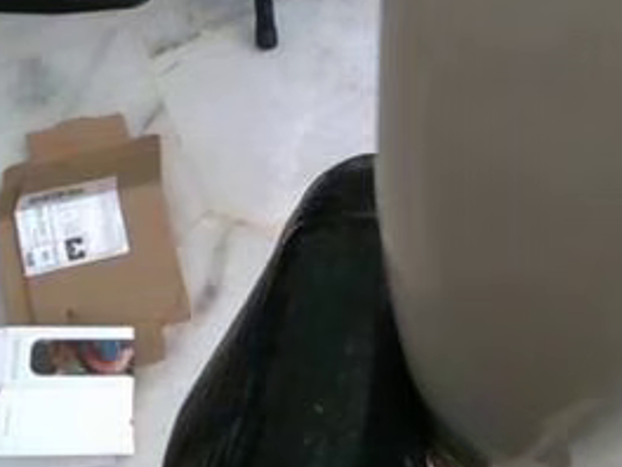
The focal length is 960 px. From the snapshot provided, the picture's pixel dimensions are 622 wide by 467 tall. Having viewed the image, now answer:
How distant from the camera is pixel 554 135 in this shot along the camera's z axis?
2.51 inches

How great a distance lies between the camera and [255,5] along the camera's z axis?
966 mm

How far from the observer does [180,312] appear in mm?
844

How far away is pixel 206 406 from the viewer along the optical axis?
0.229 ft

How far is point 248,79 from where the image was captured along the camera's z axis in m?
0.973

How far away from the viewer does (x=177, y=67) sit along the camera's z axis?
990 millimetres

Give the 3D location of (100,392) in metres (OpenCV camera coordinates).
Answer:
(-0.168, 0.129, 0.794)

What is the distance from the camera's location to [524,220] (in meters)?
0.069

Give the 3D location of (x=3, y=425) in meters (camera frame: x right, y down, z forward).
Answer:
(-0.236, 0.149, 0.770)

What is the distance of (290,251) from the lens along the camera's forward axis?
7.7 cm

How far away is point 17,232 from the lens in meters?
0.859

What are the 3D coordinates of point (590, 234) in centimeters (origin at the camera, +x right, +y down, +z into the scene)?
(2.0, 0.0, 6.7)
